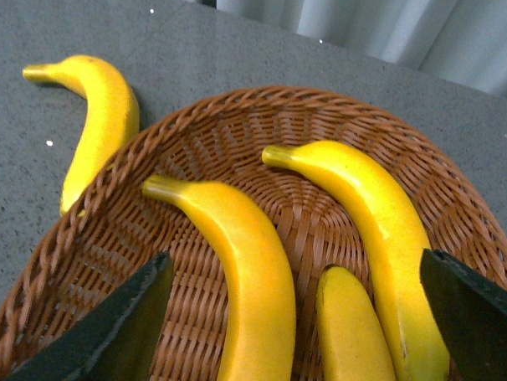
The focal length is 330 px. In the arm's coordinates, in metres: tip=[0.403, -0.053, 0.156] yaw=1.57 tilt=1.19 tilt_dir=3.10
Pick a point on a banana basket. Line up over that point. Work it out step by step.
Banana basket: pixel (242, 113)
Going straight down, the gripper lands at: (254, 335)
Gap right in the picture ≈ -0.014 m
Gap up in the picture ≈ 0.153 m
Picture right, in the arm's axes = (cos(yaw), sin(yaw)) = (cos(1.57), sin(1.57)) = (0.001, 1.000)
Picture up, in the arm's axes = (-sin(yaw), cos(yaw)) = (-1.000, 0.001)
Move = gap right × picture right + gap up × picture up = -0.014 × (0.001, 1.000) + 0.153 × (-1.000, 0.001) = (-0.153, -0.014) m
Target = tip + move = (0.403, -0.053) + (-0.153, -0.014) = (0.250, -0.067) m
Length of the move = √((-0.153)² + (-0.014)²) = 0.154 m
Lined up to begin with (within 0.02 m)? 0.154 ≥ 0.02, so no
